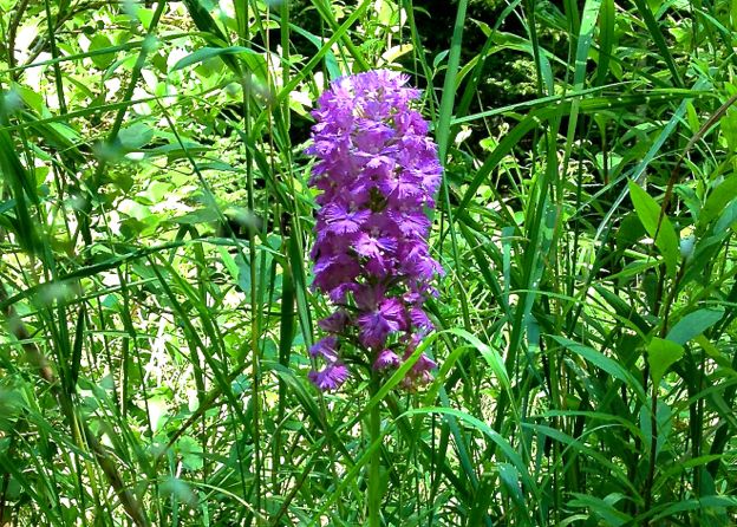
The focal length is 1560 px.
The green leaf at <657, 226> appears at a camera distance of 83.9cm.
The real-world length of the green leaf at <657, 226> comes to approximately 5.5cm.
